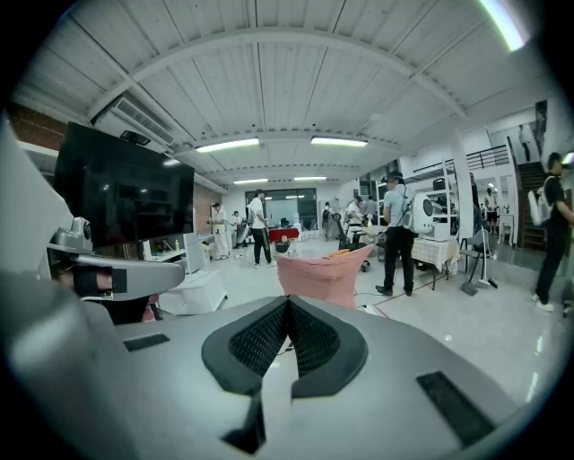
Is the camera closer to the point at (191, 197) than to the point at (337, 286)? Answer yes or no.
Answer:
No.
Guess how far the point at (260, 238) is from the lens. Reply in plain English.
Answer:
Around 301 cm.
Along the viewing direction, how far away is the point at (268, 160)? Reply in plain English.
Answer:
That's 379 cm.
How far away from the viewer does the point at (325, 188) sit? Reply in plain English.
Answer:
Roughly 563 cm.
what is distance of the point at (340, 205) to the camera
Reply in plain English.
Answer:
566 cm, roughly.
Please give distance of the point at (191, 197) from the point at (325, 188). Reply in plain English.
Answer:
Roughly 533 cm.
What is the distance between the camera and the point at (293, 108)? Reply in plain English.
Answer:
Maybe 177 cm.
